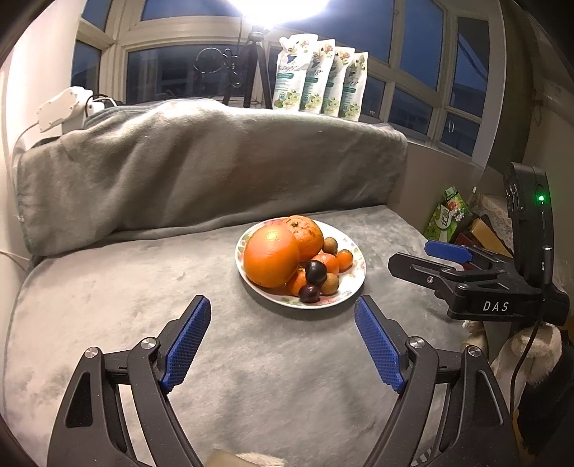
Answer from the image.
[request] Give your best guess for how wide the round black fruit near x=315, y=271 is. Give it in inches. Roughly is fine.
[reply] 1 inch
[request] Compare the round black fruit near x=315, y=271 with the tripod: which one is closer to the camera?
[reply] the round black fruit
[request] From where this photo was taken, how far away is the floral white plate (inches)? Roughly is fine.
[reply] 11 inches
